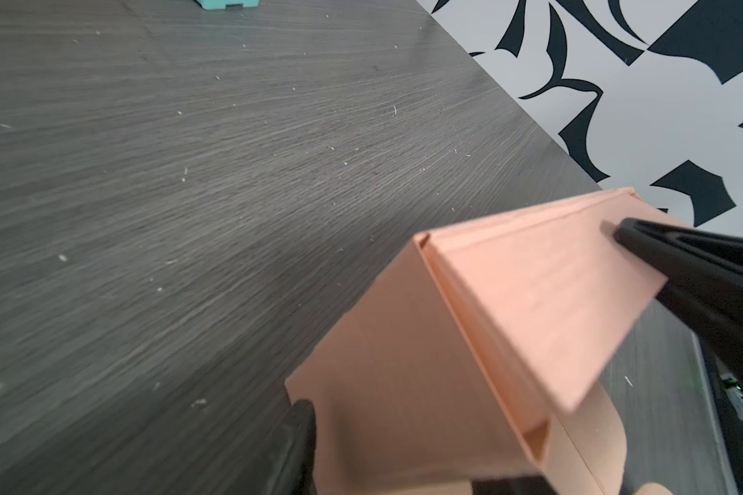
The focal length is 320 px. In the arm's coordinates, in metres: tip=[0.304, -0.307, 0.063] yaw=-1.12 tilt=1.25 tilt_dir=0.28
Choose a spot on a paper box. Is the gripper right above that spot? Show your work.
Paper box: at (480, 323)
Where the gripper would land: (385, 421)
Error right in the image ~ -0.008 m (measured in the arm's xy plane; from this camera angle, the point appears right of the landing spot)
Error up in the image ~ 0.003 m
Image right, in the arm's axes = (cos(yaw), sin(yaw)) = (cos(-1.12), sin(-1.12)) = (0.436, -0.900)
Image up, in the arm's axes = (-sin(yaw), cos(yaw)) = (0.900, 0.436)
Move = error right * image right + error up * image up = -0.008 * (0.436, -0.900) + 0.003 * (0.900, 0.436) = (-0.001, 0.009) m
Goal = tip + move = (0.304, -0.307) + (-0.001, 0.009) = (0.303, -0.298) m
Length of the move = sqrt((-0.001)**2 + 0.009**2) = 0.009 m
Lined up (within 0.02 m)? 0.009 < 0.02, so yes
